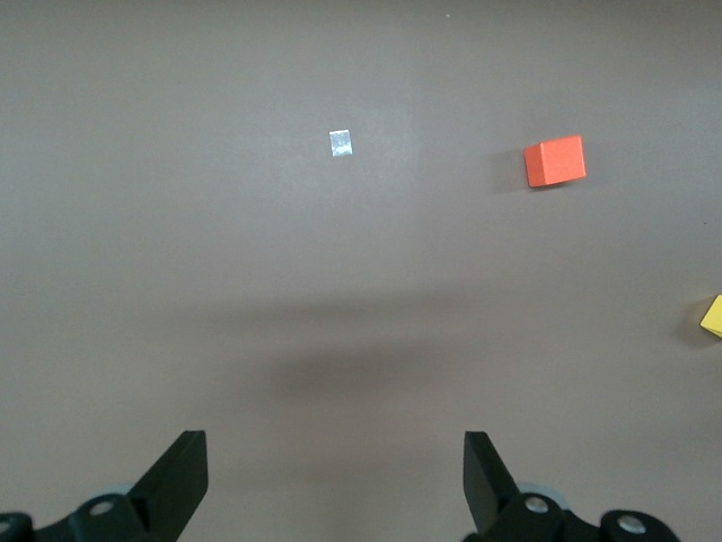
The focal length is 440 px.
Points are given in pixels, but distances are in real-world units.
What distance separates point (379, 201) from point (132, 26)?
1.163ft

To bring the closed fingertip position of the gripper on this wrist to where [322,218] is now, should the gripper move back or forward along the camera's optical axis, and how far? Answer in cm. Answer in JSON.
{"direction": "forward", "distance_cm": 38.4}

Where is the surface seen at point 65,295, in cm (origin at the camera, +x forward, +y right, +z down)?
(54.6, -37.6, 2.4)

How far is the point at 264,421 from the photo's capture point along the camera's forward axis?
0.581 m

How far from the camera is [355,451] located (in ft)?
1.945

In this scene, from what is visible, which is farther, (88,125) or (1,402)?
(1,402)

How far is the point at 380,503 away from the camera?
60.5 cm

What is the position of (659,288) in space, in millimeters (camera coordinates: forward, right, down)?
(582, 396, 17)

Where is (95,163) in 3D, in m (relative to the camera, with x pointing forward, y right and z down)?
(0.526, -0.327, -0.137)

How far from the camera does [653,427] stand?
0.609 m

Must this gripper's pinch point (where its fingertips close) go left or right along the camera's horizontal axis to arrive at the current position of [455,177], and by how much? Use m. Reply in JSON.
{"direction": "right", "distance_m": 0.124}

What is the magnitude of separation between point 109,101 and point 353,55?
29.6 centimetres

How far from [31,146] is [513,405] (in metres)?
0.694

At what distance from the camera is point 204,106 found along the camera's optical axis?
523 mm

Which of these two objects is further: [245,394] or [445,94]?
[245,394]

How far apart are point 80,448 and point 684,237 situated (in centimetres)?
84.7

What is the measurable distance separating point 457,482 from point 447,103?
19.92 inches

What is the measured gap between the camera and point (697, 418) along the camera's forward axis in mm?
611

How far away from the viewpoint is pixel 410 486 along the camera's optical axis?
1.980 feet

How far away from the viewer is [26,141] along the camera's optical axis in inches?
20.43

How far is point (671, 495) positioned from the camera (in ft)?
2.051

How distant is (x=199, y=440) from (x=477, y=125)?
505mm

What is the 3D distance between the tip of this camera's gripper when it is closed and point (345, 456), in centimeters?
46.7

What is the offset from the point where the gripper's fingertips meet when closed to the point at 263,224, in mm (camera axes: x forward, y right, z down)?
(381, -116, -127)

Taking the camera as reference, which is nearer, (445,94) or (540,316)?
(445,94)
